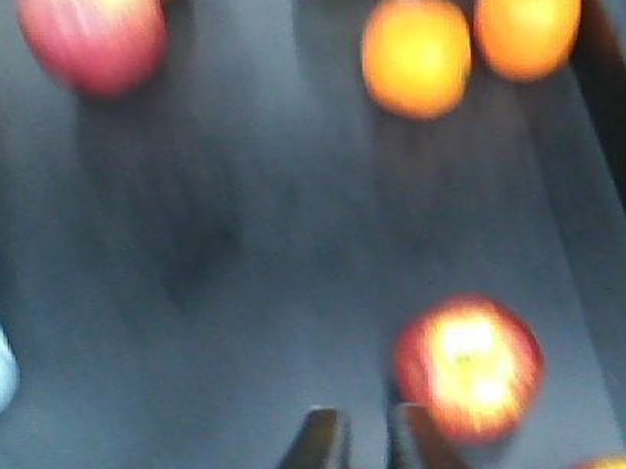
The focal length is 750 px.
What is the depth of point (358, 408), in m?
0.437
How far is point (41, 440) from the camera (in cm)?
43.6
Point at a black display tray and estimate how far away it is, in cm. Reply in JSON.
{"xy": [209, 248], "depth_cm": 49.1}
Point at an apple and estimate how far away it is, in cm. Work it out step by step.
Pixel: (466, 358)
Endpoints: (417, 318), (524, 413)
Span in the image = sqrt((524 - 417)^2 + (413 - 318)^2) = 143 px
Physical span: about 7.1 cm
Distance from the camera = focal length * physical span / span in the image = 750 * 7.1 / 143 = 37.2 cm
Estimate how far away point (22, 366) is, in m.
0.457
